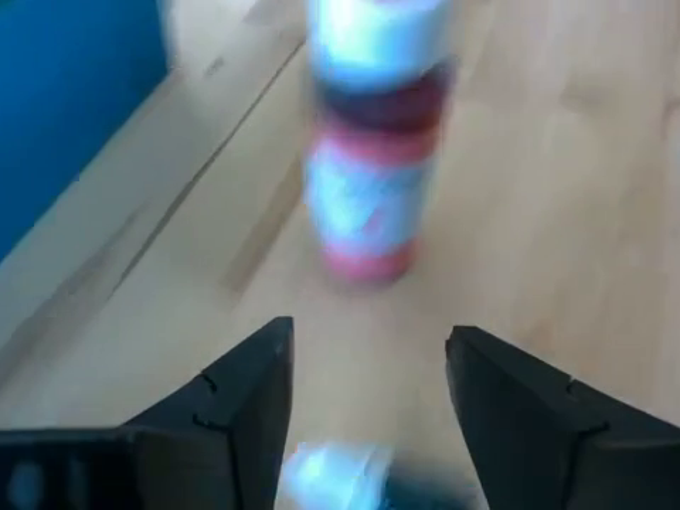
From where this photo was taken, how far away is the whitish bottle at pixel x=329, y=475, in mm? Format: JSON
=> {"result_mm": 134}
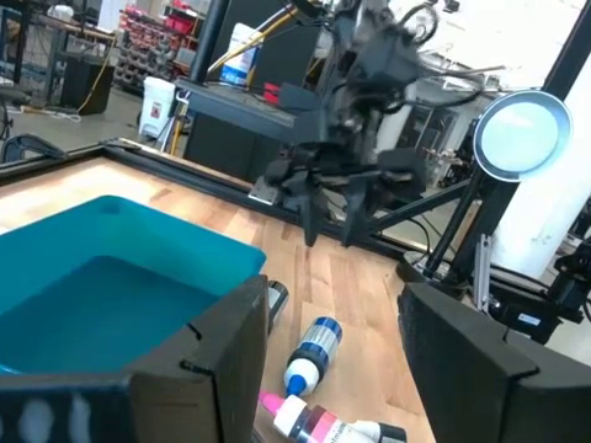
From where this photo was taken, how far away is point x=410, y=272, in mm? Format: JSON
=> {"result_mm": 752}
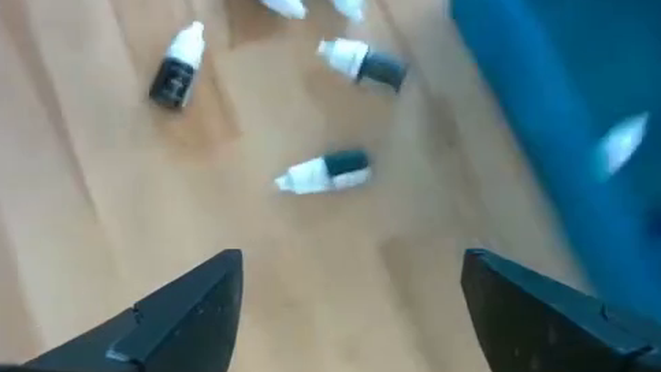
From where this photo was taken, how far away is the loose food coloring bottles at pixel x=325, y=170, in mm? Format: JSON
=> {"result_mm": 229}
